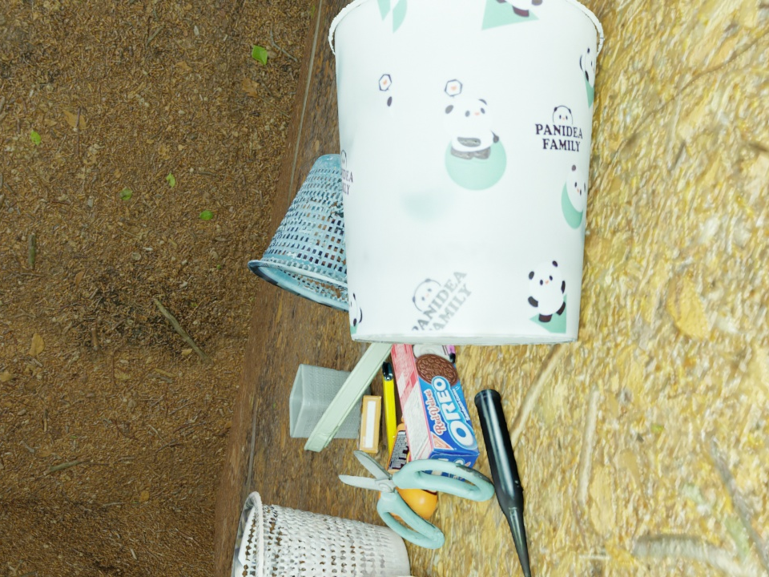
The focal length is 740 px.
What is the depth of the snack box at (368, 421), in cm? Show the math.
Edge pixels: (371, 395), (368, 453)
True size parallel to the image plane ≈ 8.2 cm
Apparent size = sqrt((371 - 368)^2 + (453 - 395)^2) = 58 px
Distance from the camera = focal length * true size / apparent size = 740 * 8.2 / 58 = 104.6 cm
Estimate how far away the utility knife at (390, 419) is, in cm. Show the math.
Edge pixels: (384, 361), (389, 462)
True size parallel to the image plane ≈ 12.6 cm
Apparent size = sqrt((389 - 384)^2 + (462 - 361)^2) = 101 px
Distance from the camera = focal length * true size / apparent size = 740 * 12.6 / 101 = 92.3 cm
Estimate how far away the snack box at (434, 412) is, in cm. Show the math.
Edge pixels: (424, 344), (444, 459)
True size parallel to the image plane ≈ 13.2 cm
Apparent size = sqrt((444 - 424)^2 + (459 - 344)^2) = 117 px
Distance from the camera = focal length * true size / apparent size = 740 * 13.2 / 117 = 83.5 cm
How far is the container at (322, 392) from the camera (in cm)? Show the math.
Edge pixels: (307, 364), (307, 438)
True size parallel to the image plane ≈ 11.7 cm
Apparent size = 438 - 364 = 74 px
Distance from the camera = focal length * true size / apparent size = 740 * 11.7 / 74 = 117.0 cm
